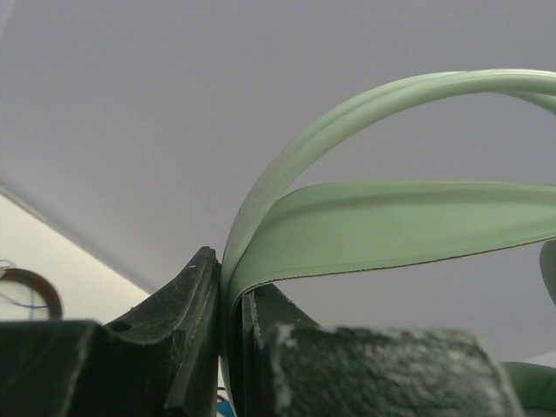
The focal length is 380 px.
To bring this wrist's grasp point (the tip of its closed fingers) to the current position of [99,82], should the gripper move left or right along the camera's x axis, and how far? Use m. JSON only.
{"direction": "left", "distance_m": 0.261}

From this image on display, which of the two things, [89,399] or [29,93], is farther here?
[29,93]

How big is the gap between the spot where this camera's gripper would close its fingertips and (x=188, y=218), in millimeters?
583

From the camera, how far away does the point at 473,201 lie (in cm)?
12.0

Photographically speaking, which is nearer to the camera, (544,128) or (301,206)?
(301,206)

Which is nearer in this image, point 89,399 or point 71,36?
point 89,399

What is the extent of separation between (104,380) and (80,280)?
78.8 centimetres

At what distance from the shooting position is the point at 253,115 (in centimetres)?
58.8

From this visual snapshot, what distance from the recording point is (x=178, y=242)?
750 mm

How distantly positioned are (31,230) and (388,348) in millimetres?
820

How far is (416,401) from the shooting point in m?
0.031

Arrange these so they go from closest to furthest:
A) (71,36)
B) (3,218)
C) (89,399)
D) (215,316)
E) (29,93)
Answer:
(89,399)
(215,316)
(71,36)
(29,93)
(3,218)

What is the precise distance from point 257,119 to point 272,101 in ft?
0.121

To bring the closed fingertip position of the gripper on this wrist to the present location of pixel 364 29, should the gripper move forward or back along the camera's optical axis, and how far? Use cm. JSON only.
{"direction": "forward", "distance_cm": 36.4}

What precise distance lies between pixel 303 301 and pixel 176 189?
37.5 cm

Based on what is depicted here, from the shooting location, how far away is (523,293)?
799 millimetres

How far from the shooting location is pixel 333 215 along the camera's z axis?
4.61 inches

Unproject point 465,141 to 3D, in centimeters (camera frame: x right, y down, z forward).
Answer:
(28.2, -10.2, 59.6)

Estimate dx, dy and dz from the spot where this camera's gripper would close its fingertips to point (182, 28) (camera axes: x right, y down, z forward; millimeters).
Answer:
(-114, -271, 367)

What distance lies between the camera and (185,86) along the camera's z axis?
1.847 feet

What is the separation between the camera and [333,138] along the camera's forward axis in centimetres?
11.1

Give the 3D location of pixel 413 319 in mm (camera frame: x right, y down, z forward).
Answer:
(296, 245, 856)

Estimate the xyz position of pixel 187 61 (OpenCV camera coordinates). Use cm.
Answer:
(-13.3, -21.5, 54.1)

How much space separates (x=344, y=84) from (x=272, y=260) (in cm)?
49.8

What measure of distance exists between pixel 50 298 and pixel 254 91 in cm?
50.0

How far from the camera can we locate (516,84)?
117 mm

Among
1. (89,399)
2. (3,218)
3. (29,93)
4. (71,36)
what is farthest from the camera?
(3,218)
